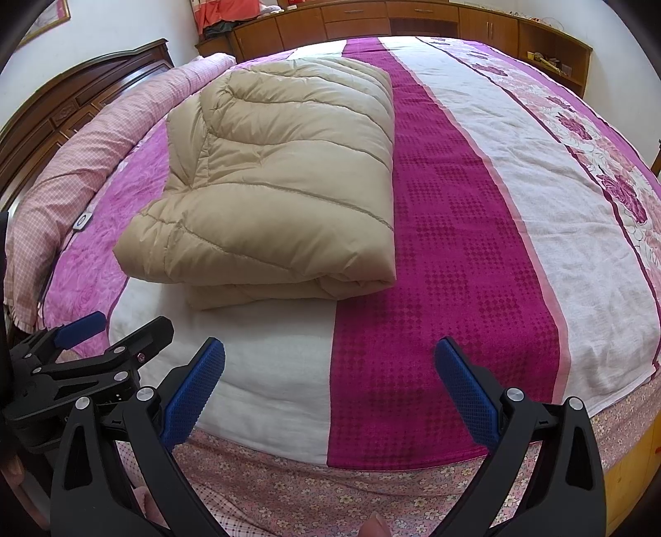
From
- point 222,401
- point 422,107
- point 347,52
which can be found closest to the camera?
point 222,401

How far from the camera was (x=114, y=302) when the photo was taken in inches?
9.77

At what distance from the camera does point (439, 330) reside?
0.555 ft

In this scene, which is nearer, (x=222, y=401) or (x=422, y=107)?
(x=222, y=401)

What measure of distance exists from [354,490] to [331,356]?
4.52 inches

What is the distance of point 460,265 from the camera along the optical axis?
196mm

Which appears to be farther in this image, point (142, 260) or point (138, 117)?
point (138, 117)

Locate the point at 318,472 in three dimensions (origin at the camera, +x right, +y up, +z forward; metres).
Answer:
(-0.008, -0.156, 0.152)

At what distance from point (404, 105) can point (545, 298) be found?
0.394 meters

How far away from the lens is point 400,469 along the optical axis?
13.9 centimetres

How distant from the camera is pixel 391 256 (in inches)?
5.98

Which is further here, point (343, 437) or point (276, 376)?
point (276, 376)

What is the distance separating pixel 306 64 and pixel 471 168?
0.738 ft

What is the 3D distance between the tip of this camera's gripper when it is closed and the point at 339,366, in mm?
48

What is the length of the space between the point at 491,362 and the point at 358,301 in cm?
11.1

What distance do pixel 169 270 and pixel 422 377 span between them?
0.623 feet

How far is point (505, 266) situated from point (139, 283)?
0.408 m

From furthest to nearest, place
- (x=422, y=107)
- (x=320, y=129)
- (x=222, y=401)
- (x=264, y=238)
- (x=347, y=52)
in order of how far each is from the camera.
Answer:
(x=347, y=52), (x=422, y=107), (x=222, y=401), (x=320, y=129), (x=264, y=238)

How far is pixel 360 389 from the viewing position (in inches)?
6.29

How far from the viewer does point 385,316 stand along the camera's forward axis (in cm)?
18.3

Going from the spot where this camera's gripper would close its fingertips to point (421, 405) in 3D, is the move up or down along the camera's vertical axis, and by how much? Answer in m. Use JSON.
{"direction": "down", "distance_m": 0.055}

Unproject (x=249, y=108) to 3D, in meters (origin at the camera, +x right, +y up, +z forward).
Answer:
(-0.072, 0.148, 0.191)

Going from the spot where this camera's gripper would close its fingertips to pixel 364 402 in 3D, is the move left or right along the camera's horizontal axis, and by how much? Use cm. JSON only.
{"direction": "right", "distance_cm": 2.4}

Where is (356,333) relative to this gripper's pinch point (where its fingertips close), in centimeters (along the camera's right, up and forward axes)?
(1.9, -0.8, 4.9)

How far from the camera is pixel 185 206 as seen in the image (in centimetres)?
16.7

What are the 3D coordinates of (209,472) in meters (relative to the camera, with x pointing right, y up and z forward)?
(-0.113, -0.191, 0.166)

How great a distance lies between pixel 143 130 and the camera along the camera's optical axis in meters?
0.675
